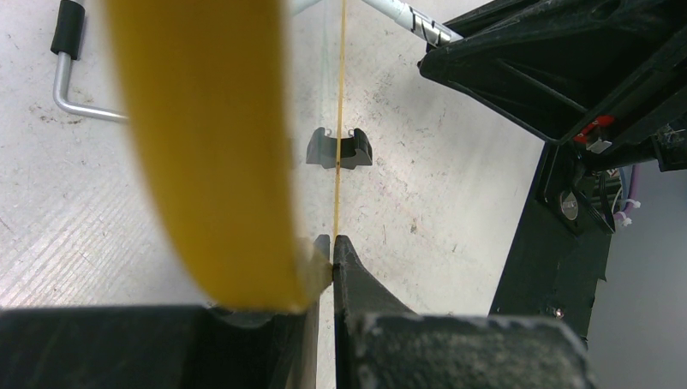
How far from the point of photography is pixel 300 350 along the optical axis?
0.080m

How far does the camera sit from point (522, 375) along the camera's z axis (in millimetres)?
30

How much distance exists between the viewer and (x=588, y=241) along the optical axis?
1.251 ft

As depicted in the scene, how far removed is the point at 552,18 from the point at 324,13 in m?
0.158

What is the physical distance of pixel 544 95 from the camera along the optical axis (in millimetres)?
178

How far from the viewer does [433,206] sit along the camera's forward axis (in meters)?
0.283

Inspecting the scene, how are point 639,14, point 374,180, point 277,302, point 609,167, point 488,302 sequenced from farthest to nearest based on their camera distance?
1. point 609,167
2. point 488,302
3. point 374,180
4. point 639,14
5. point 277,302

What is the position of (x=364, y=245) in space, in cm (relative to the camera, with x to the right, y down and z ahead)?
(1.4, 3.4, 24.6)

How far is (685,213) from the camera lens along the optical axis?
0.517 metres

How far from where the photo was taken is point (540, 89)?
176 millimetres

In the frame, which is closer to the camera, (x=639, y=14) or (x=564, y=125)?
(x=639, y=14)

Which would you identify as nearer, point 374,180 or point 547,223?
point 374,180

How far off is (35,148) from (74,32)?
61 mm

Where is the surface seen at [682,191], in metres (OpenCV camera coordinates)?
(0.478, -0.004, 0.523)

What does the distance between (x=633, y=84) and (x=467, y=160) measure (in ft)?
0.528

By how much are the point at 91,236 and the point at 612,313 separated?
1.507 ft

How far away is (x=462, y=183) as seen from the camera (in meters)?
0.303

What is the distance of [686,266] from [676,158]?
0.950 feet

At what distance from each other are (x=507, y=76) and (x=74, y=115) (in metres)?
0.209

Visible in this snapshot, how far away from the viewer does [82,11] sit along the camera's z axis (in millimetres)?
183

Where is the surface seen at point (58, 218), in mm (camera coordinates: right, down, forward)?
(-130, 11, 166)

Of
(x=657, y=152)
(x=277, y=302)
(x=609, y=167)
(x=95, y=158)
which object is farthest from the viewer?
(x=609, y=167)
